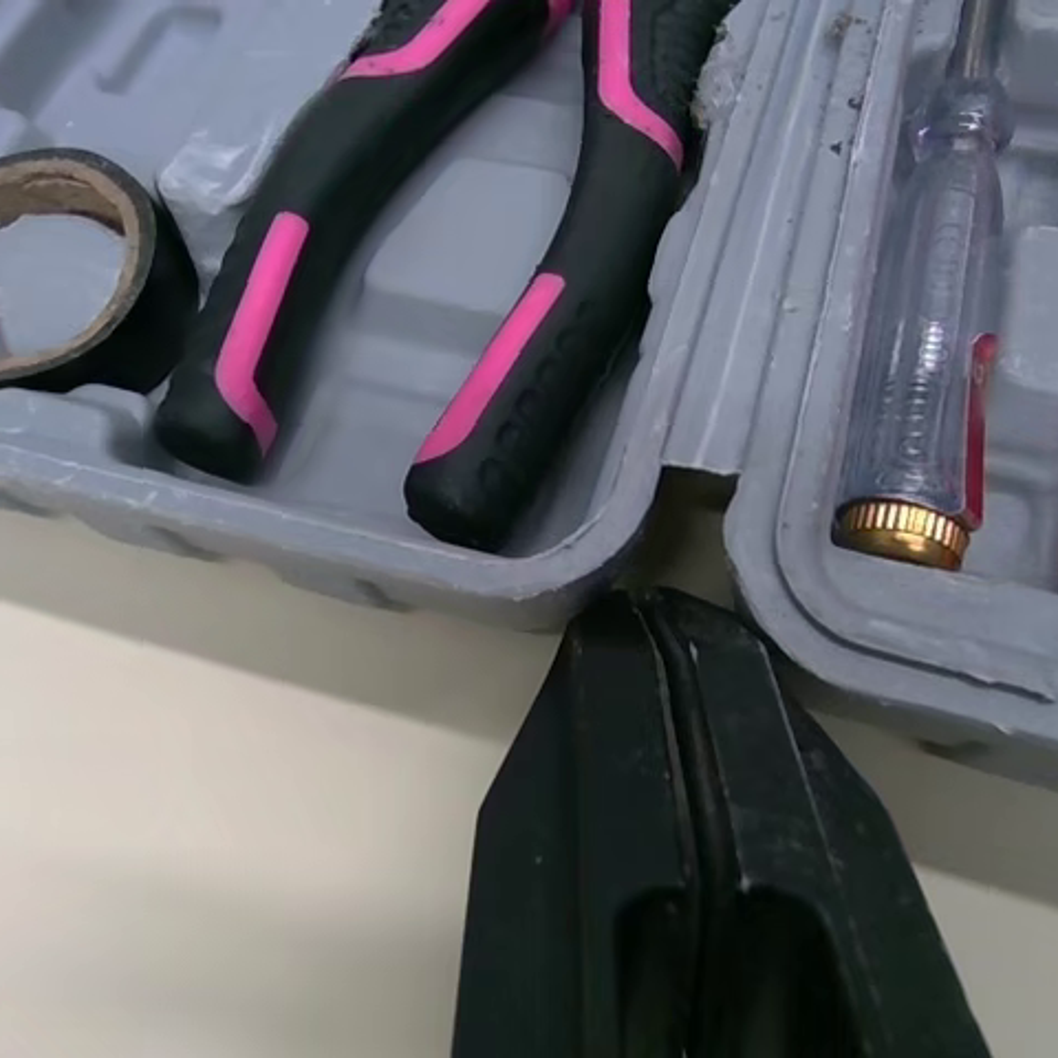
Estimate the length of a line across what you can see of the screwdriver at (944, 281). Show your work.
Actual span ≈ 1.4 cm
Edge pixels: (881, 272), (999, 290)
Apparent span = √((999 - 881)² + (290 - 272)²) = 119 px
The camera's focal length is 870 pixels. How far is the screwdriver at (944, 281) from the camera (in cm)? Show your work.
Depth = focal length · actual span / apparent span = 870 · 1.4 / 119 = 10.2 cm
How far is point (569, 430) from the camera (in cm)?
9.7
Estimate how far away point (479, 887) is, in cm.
5.8
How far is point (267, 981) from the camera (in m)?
0.088
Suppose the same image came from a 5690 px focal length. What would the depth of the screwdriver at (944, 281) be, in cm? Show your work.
Depth = focal length · actual span / apparent span = 5690 · 1.4 / 119 = 66.9 cm
